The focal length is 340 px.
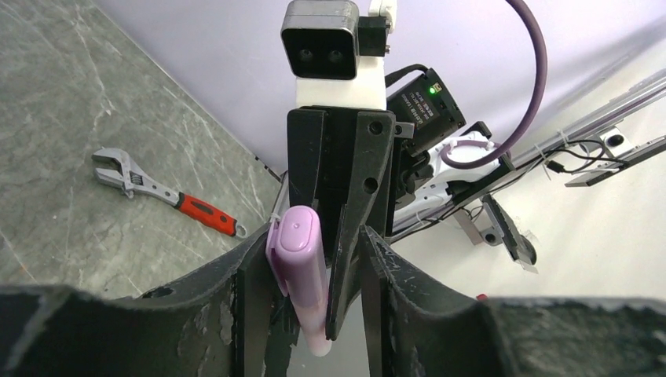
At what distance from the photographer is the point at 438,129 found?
0.269m

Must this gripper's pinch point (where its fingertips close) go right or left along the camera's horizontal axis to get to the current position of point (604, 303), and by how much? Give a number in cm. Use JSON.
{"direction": "right", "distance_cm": 3.4}

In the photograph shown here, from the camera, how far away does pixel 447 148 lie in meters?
0.431

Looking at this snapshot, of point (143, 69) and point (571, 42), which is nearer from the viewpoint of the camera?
point (143, 69)

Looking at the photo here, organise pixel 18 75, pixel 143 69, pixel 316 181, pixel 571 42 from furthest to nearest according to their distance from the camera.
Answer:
pixel 571 42 > pixel 143 69 > pixel 18 75 > pixel 316 181

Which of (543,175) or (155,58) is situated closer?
(155,58)

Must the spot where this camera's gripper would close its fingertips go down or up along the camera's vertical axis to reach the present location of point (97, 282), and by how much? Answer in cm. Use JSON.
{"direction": "down", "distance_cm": 8.4}

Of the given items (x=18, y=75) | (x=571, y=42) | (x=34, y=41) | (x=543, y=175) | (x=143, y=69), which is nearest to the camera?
(x=18, y=75)

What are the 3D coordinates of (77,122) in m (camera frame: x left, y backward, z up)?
(0.347, -0.457, 0.093)

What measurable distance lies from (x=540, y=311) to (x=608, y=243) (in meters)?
1.363

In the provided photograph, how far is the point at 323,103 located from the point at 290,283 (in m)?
0.126

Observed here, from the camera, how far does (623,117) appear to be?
0.665 m

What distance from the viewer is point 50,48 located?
0.486m

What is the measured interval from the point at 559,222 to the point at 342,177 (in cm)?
108.3

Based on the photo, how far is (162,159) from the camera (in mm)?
541

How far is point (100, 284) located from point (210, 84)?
1.612ft

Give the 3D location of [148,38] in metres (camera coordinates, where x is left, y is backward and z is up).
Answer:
(0.377, -0.687, 0.311)

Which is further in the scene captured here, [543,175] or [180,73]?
[543,175]

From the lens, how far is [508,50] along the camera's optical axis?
2.248 feet

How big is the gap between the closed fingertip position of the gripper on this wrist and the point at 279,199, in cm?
60.7

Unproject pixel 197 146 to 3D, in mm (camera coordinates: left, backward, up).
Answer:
(248, -624, 82)

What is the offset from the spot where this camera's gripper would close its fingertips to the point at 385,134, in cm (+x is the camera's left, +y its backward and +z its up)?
(-3.6, -4.1, 4.9)

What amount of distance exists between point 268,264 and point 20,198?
1.280 feet

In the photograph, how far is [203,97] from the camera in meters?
0.749

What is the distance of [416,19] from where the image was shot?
0.647 metres

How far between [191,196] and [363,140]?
0.411 m

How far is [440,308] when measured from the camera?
6.4 cm
